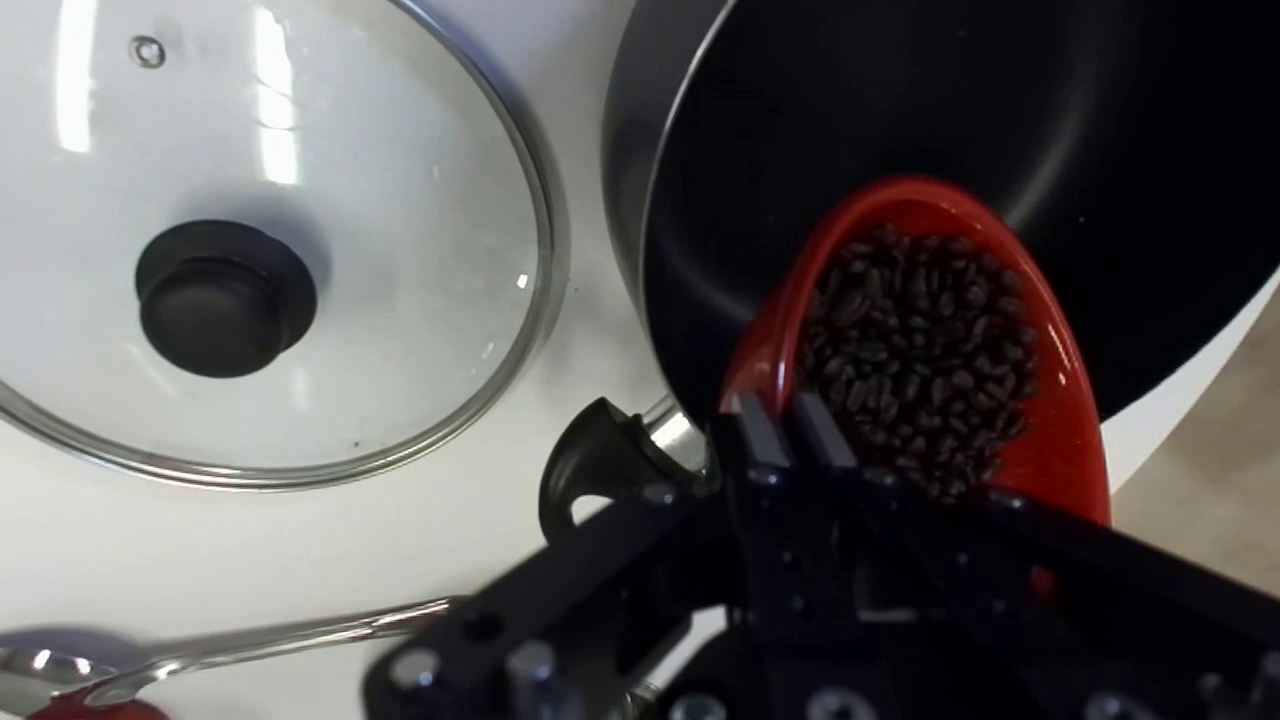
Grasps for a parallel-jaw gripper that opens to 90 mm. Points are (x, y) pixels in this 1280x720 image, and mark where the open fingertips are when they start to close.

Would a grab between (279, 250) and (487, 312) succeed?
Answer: No

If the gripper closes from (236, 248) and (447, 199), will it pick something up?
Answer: No

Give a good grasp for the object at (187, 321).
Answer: [[111, 234], [345, 317]]

